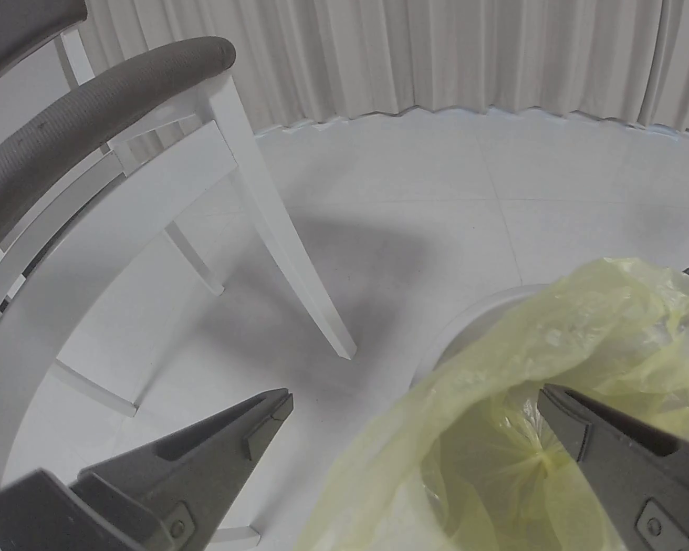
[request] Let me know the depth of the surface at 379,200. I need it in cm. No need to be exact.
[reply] 72 centimeters.
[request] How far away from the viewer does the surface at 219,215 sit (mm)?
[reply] 893 millimeters.
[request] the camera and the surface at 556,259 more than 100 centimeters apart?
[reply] No.
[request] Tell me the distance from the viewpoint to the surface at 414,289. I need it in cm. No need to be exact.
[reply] 51 centimeters.
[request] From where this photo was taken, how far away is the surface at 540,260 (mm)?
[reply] 465 millimeters.
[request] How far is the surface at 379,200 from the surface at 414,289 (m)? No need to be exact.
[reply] 0.32 meters.
